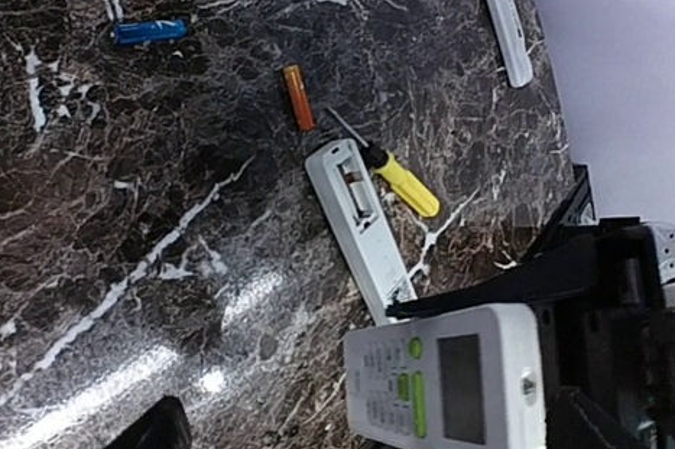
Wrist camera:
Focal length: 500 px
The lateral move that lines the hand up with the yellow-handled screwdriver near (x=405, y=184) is 1.3 inches right.
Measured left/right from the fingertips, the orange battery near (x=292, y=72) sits 1.9 inches left.
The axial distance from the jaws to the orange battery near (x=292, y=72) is 9.9 inches.
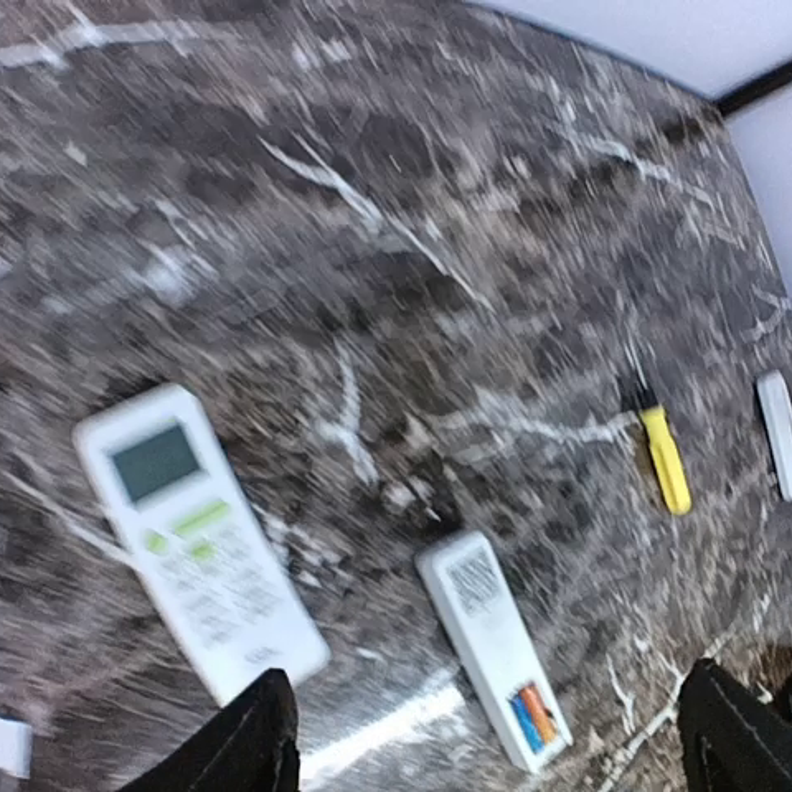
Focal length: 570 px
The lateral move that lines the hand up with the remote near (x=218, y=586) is 4.4 inches left.
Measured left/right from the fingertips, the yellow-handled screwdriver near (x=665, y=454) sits 5.3 inches right.
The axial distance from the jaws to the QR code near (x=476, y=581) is 6.1 inches.
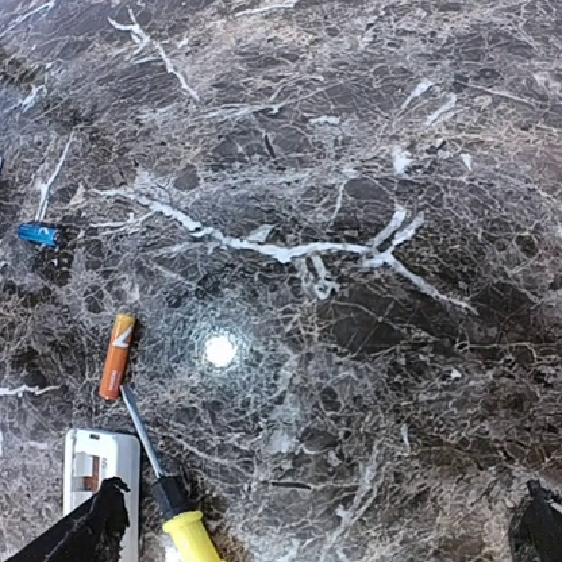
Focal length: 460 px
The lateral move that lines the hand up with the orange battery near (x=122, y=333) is 3.8 inches left.
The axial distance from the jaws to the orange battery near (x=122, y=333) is 4.9 inches.
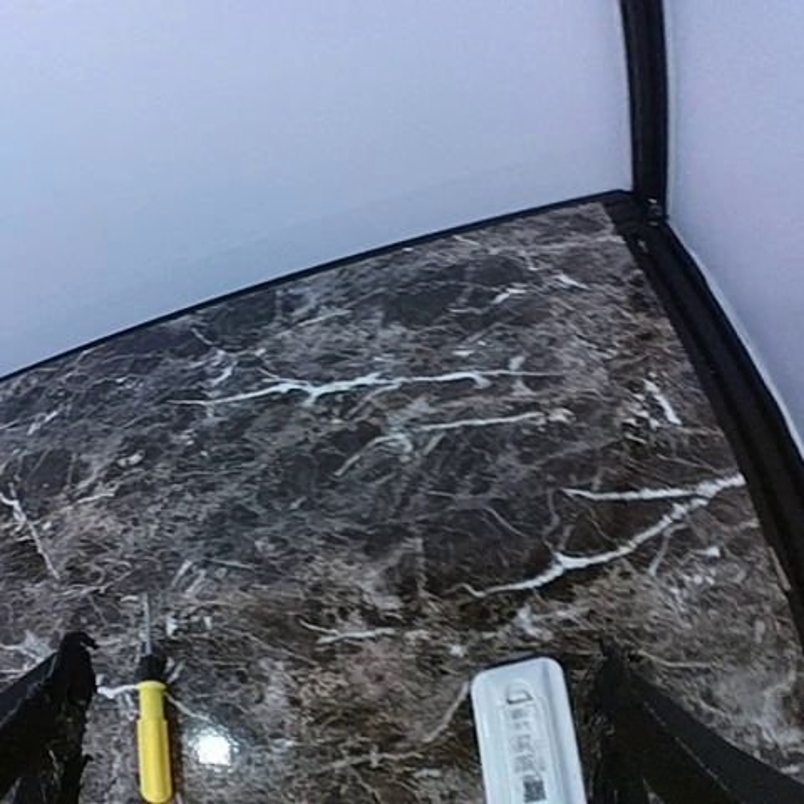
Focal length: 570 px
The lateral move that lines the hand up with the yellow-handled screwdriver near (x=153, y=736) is 4.5 inches left.
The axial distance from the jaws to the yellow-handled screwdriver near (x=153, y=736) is 5.0 inches.
